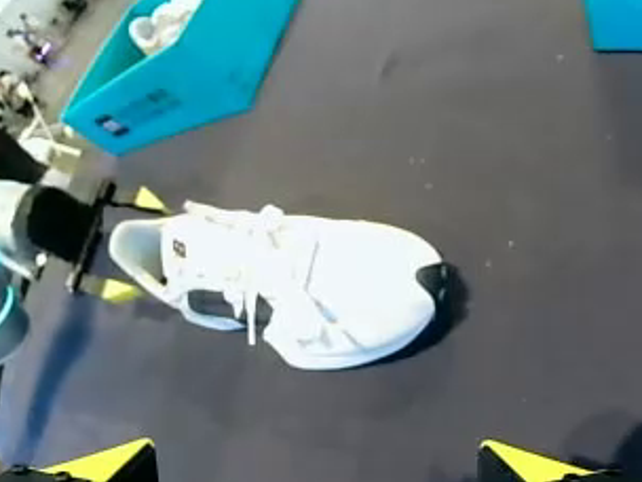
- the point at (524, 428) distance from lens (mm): 236
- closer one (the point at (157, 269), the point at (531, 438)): point at (531, 438)
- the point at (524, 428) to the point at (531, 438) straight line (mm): 8
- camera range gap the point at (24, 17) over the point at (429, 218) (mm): 4865
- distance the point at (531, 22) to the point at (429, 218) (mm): 237
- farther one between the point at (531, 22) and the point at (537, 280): point at (531, 22)
